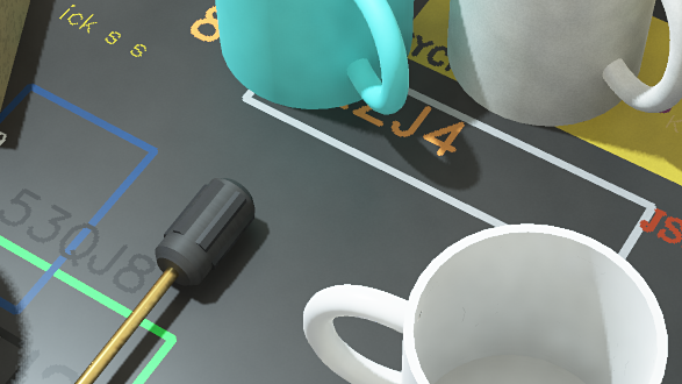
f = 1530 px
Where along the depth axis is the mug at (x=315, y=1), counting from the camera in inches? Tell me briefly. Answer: The depth is 22.3 inches.
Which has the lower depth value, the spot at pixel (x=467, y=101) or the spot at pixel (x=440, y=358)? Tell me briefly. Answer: The spot at pixel (x=440, y=358).
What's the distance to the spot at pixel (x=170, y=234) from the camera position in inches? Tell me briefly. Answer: The depth is 22.1 inches.
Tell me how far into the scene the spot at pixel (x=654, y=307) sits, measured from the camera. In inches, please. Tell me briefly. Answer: Roughly 18.4 inches.
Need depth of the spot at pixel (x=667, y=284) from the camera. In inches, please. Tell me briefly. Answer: The spot at pixel (x=667, y=284) sits about 22.4 inches away.
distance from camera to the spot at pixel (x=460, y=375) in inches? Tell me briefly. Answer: I'd say 21.4 inches.
